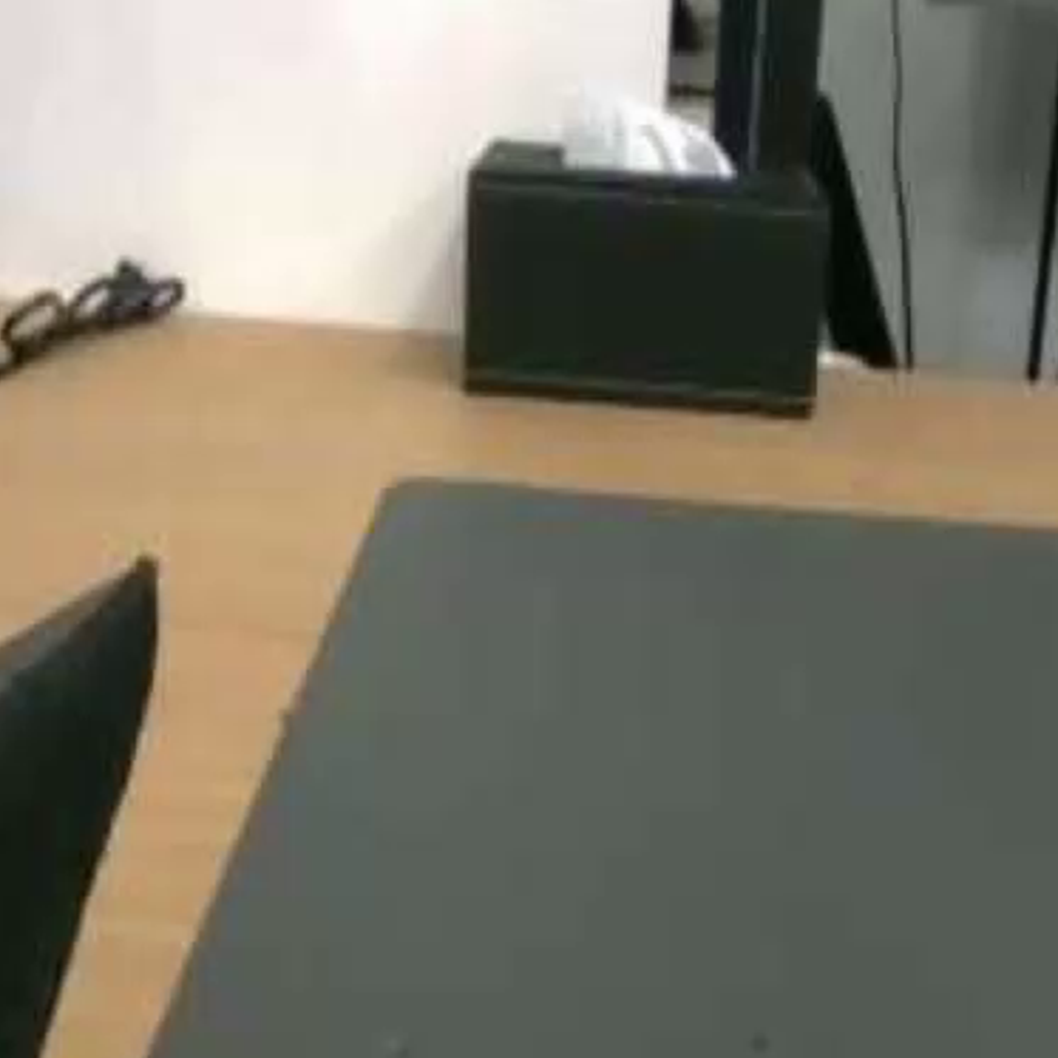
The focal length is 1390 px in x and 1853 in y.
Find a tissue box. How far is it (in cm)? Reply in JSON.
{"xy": [631, 287], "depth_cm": 75.2}
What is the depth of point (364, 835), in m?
0.400
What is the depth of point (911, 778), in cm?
43.8
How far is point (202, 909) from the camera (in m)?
0.369
